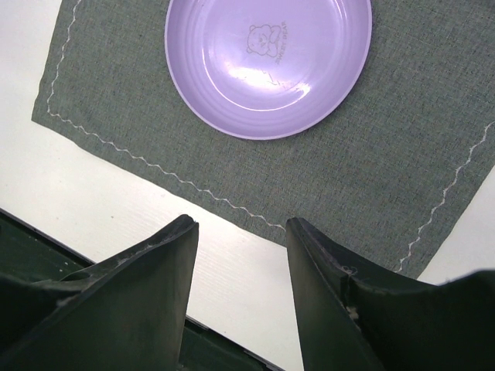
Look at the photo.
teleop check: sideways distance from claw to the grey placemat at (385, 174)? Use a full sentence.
Compared with the fingertips, the grey placemat sits off to the side by 0.143 metres right.

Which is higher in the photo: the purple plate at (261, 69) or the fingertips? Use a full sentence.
In the photo, the purple plate at (261, 69) appears higher than the fingertips.

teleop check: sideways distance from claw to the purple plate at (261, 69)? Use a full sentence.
Compared with the fingertips, the purple plate sits off to the side by 0.019 metres right.

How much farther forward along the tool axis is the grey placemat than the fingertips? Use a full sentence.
Along where the gripper points, the separation between its tips and the grey placemat is 0.122 metres.

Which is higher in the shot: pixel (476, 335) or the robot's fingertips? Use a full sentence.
In the shot, the robot's fingertips appear higher than pixel (476, 335).

